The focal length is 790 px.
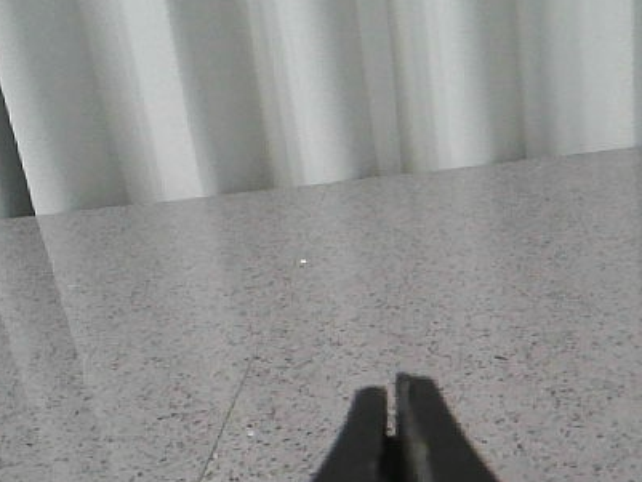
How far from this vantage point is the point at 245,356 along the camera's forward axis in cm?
41.2

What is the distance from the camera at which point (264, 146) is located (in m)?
0.752

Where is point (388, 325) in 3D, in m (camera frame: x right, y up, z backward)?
(0.036, -0.045, -0.417)

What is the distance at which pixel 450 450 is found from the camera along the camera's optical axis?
0.298 ft

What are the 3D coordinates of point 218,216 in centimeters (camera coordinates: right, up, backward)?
(-8.6, 2.0, -67.0)

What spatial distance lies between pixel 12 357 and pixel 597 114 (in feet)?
1.652

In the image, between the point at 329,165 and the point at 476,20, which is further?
the point at 329,165

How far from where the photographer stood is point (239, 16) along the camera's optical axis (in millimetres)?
709

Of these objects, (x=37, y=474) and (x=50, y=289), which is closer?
(x=37, y=474)

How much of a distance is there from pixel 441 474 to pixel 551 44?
65.1 cm

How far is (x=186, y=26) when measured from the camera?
0.688 meters

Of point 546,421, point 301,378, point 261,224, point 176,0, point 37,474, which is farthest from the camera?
point 176,0

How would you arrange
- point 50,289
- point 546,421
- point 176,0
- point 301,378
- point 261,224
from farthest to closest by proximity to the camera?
point 176,0 → point 261,224 → point 50,289 → point 301,378 → point 546,421

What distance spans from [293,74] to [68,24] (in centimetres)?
20.7

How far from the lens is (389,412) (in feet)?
0.864

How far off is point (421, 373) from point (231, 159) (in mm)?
419

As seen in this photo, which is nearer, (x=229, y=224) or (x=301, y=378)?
(x=301, y=378)

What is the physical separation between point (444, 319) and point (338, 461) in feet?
1.086

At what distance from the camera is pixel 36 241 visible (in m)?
0.683

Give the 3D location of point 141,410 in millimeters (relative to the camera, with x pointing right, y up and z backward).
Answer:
(-82, -78, -375)

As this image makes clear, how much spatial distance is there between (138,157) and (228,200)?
0.341ft

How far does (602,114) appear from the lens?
0.678 metres

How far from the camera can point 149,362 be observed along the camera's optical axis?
422 millimetres
